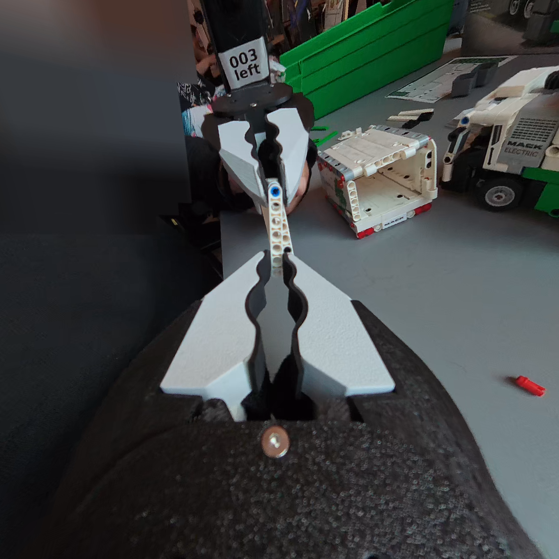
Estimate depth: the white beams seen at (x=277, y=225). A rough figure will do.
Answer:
Approximately 14 cm
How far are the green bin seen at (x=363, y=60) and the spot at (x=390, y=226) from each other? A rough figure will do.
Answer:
Approximately 41 cm
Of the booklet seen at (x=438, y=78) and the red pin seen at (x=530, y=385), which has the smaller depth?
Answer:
The red pin
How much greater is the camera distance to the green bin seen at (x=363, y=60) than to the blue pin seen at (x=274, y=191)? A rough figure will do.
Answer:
Approximately 30 cm
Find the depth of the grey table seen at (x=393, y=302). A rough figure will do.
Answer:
Approximately 18 cm
